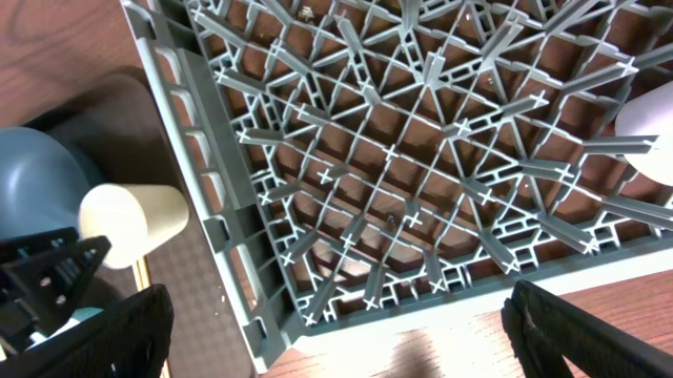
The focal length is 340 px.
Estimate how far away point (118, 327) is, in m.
0.073
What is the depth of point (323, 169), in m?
0.355
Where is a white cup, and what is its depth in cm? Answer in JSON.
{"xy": [137, 214], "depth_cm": 31.0}
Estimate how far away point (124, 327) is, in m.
0.075
